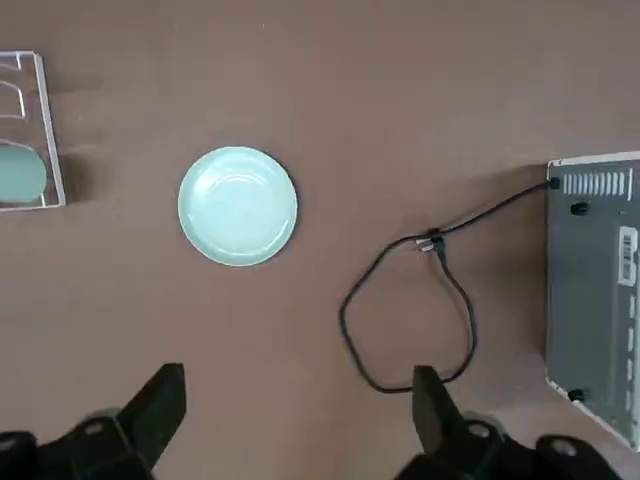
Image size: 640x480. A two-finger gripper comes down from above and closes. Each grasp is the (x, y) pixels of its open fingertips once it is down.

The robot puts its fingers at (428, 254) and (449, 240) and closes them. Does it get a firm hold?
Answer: Yes

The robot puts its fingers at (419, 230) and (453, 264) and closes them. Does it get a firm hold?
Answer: Yes

